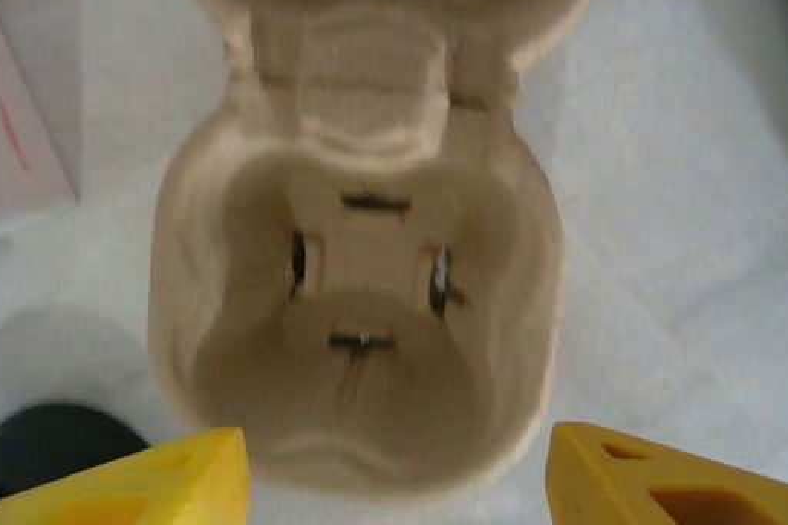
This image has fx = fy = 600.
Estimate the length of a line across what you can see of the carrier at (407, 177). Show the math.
Physical span ≈ 9.5 cm
Edges: (169, 169), (548, 183)
Apparent span = √((548 - 169)² + (183 - 169)²) = 379 px
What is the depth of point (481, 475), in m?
0.15
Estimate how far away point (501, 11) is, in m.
0.15
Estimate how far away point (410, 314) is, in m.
0.19
